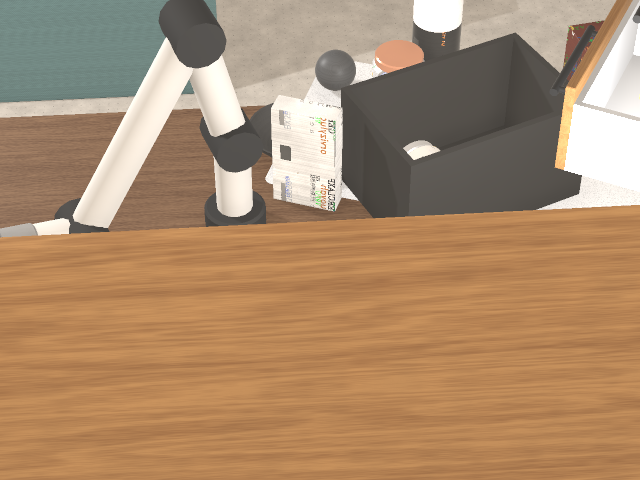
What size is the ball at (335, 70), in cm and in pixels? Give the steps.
True size ~ 6.4 cm
Endpoints: (335, 50), (335, 90)
Size in the image = 90 - 50 = 40 px
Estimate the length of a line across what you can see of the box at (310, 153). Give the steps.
True size ~ 10.2 cm
Endpoints: (272, 153), (341, 153)
Size in the image = 341 - 272 = 69 px
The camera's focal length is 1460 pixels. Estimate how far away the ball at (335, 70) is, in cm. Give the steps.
Distance = focal length * true size / size in the image = 1460 * 6.4 / 40 = 233.6 cm
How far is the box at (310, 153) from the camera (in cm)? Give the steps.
Distance = focal length * true size / size in the image = 1460 * 10.2 / 69 = 215.8 cm
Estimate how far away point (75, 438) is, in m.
1.663
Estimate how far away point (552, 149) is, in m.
2.092
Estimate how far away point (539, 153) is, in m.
2.084
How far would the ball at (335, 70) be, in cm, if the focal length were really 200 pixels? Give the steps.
Distance = focal length * true size / size in the image = 200 * 6.4 / 40 = 32.0 cm
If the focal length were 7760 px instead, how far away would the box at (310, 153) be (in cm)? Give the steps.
Distance = focal length * true size / size in the image = 7760 * 10.2 / 69 = 1147.1 cm
